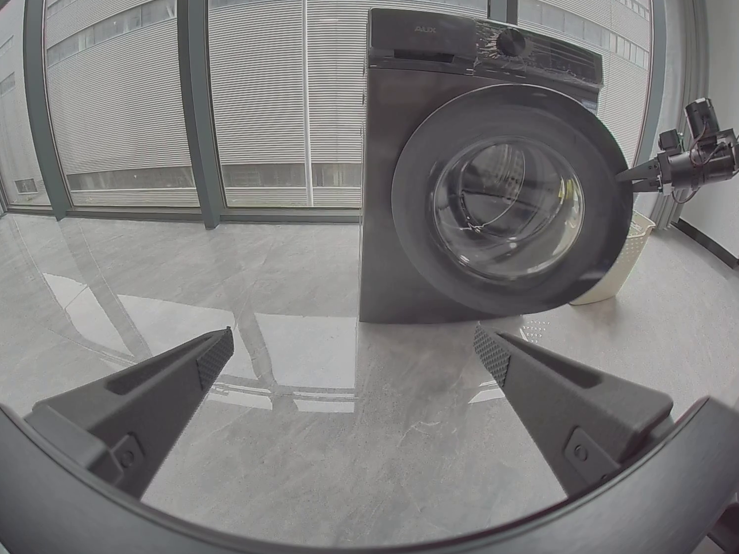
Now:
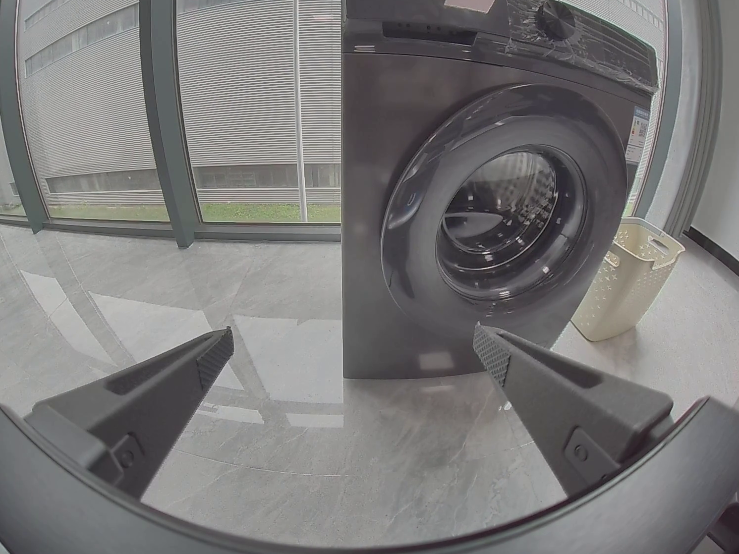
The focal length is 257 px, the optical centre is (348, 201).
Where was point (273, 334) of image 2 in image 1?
[297, 292]
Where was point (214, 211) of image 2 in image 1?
[238, 196]
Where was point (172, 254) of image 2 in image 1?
[199, 234]
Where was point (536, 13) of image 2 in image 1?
[497, 38]
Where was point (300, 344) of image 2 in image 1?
[321, 299]
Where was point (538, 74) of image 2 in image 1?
[498, 80]
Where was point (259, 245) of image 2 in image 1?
[280, 225]
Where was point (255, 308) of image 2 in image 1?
[281, 273]
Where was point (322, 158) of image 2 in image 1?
[336, 149]
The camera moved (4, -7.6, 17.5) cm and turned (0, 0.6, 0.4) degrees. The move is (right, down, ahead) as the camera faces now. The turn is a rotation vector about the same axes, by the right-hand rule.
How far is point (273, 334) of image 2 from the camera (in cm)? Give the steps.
Match in image 1: (297, 292)
Lens distortion: too large to triangulate
Depth by eye ~ 71.6 cm
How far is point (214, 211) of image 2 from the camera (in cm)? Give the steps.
Match in image 1: (238, 196)
Lens distortion: too large to triangulate
Depth by eye ~ 122.9 cm
